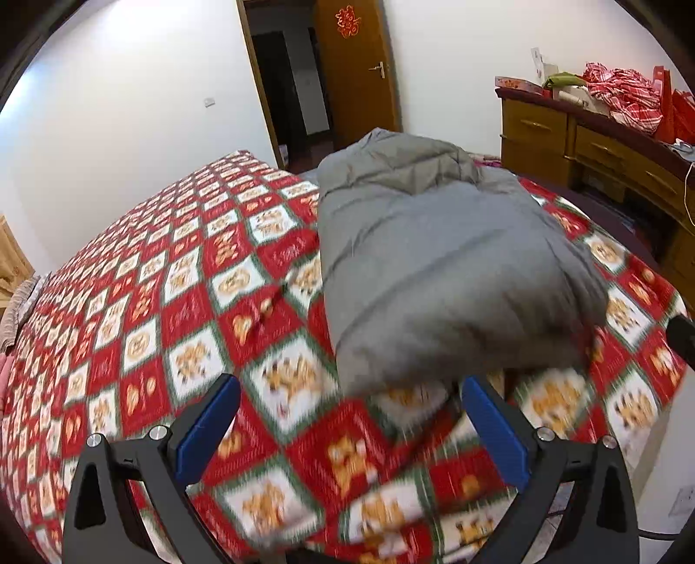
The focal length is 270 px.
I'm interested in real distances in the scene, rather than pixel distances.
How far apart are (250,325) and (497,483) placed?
30.0 centimetres

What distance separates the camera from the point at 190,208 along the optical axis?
2.236ft

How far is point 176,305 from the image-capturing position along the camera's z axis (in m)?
0.355

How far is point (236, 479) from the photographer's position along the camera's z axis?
0.195 m

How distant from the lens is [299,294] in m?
0.323

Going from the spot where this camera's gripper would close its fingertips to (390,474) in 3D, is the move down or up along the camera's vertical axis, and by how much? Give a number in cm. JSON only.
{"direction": "down", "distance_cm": 10.5}

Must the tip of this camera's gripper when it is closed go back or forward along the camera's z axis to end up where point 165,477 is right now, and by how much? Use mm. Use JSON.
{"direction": "back", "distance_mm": 84}

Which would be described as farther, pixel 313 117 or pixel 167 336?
pixel 313 117

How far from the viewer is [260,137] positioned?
2.012m

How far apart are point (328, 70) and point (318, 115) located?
169.8 cm

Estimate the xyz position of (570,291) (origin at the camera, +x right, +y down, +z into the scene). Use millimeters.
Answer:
(152, -4, 138)

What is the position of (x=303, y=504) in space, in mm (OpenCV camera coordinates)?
(-41, 184, 183)

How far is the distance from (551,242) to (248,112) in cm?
252.5

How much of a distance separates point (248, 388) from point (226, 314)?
0.376 ft

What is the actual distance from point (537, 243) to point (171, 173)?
2480mm

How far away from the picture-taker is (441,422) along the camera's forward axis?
0.590ft

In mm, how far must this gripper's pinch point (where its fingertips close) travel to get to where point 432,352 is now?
56

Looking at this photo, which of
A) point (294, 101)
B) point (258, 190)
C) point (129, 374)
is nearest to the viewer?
point (129, 374)

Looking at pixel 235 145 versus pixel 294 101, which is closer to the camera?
pixel 235 145

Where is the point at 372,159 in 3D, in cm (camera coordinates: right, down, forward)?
(2.9, -17.7, 30.9)

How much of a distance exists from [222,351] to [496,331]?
0.913ft

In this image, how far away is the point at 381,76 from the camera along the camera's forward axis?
1.594m

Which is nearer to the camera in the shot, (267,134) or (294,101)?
(267,134)

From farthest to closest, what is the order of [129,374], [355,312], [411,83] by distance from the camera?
1. [411,83]
2. [129,374]
3. [355,312]

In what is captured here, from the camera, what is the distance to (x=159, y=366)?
0.277 m

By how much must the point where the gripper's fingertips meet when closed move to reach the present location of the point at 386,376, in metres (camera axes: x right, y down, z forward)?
(0.024, 0.015, 0.034)

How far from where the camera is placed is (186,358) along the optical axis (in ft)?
0.925
